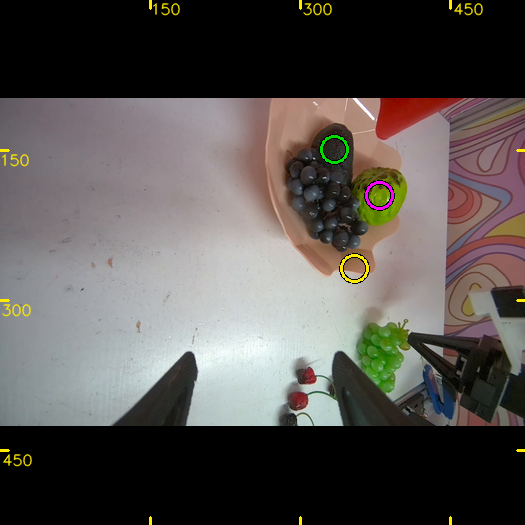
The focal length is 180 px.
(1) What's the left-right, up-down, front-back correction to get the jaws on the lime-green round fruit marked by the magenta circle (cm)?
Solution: right by 15.3, then up by 5.0, then forward by 18.3
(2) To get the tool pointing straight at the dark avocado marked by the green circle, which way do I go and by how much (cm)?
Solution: right by 9.5, then up by 9.9
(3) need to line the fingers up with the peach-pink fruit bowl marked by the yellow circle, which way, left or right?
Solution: right
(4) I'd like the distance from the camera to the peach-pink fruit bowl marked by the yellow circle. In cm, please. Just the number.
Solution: 25.7
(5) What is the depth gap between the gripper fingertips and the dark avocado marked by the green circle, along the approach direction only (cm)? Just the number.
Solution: 20.7
